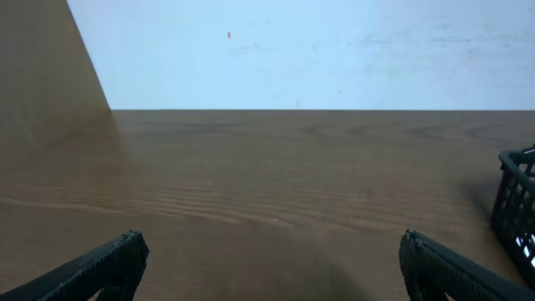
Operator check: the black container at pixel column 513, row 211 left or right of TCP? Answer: right
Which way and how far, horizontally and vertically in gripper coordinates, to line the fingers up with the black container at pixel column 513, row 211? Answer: right 236 mm / down 95 mm
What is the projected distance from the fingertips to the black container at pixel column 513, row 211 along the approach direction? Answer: 137 mm
